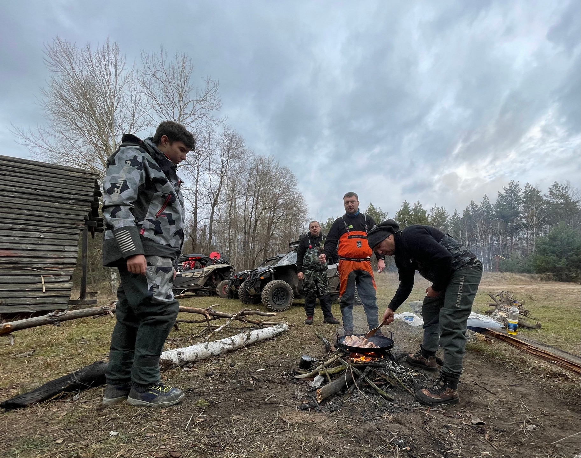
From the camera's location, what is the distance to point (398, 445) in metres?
1.74

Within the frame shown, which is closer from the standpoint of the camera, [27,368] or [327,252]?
[27,368]

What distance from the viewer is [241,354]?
351 cm

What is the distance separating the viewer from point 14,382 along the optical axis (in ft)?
8.50

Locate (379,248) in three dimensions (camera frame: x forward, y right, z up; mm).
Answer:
(2600, 832, -180)

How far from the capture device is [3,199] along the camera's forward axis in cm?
627

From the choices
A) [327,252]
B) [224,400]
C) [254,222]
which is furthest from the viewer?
[254,222]

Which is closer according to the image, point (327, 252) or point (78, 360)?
point (78, 360)

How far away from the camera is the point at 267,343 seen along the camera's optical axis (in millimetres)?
3975

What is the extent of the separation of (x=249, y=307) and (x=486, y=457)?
620 cm

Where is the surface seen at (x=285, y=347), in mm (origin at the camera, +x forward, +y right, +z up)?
(3816, -63, -1623)

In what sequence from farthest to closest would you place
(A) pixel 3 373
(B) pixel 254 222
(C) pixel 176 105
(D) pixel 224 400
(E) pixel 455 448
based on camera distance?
1. (B) pixel 254 222
2. (C) pixel 176 105
3. (A) pixel 3 373
4. (D) pixel 224 400
5. (E) pixel 455 448

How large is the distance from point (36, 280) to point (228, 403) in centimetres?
582

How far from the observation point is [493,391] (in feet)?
8.40

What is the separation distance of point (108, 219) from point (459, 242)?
2970mm

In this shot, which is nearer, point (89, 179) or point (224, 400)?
point (224, 400)

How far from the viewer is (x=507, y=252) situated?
1388 inches

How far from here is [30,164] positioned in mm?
7352

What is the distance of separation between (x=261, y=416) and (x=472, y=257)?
2.23m

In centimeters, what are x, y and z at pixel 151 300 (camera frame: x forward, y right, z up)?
(203, -101, -52)

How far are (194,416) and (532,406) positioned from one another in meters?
2.71

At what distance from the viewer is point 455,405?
229cm

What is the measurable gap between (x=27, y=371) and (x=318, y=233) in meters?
4.65
